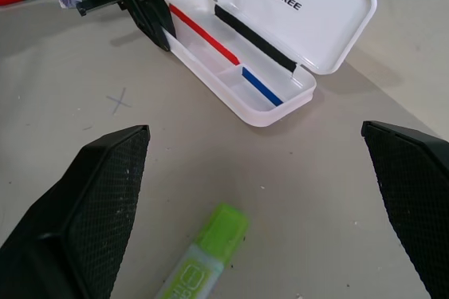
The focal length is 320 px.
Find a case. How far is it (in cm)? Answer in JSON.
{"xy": [296, 1], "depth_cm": 29.5}
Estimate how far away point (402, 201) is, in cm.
7.9
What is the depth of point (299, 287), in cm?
19.4
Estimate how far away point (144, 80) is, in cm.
29.8
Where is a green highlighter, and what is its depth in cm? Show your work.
Location: (193, 278)
Edges: (188, 249), (222, 271)
Size in the image = √((222 - 188)² + (271 - 249)²) = 40 px
True size ≈ 2.5 cm
Depth = focal length × true size / size in the image = 320 × 2.5 / 40 = 20.0 cm
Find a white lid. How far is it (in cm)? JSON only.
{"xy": [323, 9], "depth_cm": 27.7}
